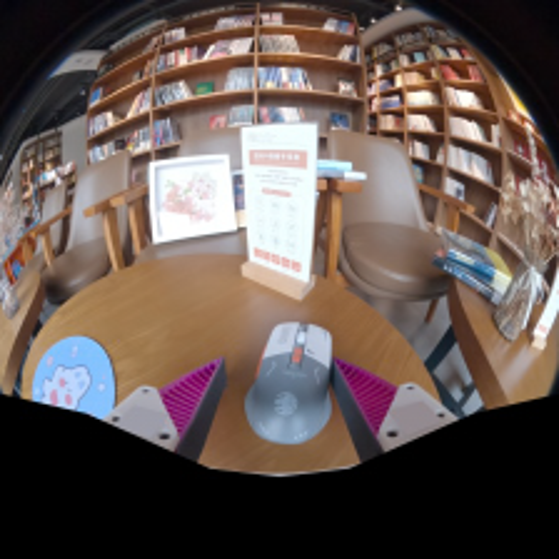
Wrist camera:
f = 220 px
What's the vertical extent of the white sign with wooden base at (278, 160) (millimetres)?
approximately 207 millimeters
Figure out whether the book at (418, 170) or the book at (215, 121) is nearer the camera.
the book at (215, 121)
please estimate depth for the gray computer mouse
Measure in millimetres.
approximately 127 millimeters
